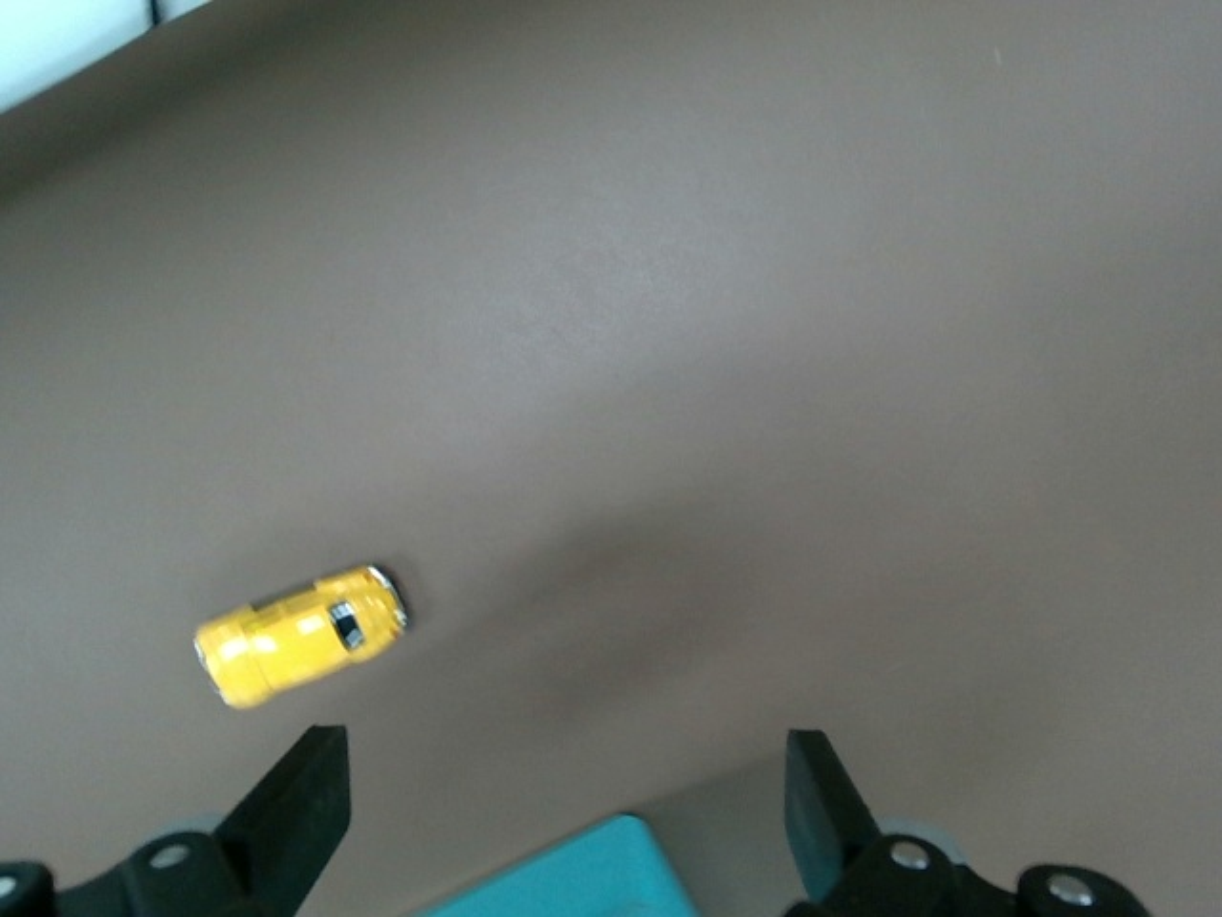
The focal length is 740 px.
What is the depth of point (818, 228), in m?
0.390
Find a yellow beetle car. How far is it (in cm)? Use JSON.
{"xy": [273, 644], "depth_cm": 37.9}
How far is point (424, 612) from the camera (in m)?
0.409
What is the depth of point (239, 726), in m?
0.414
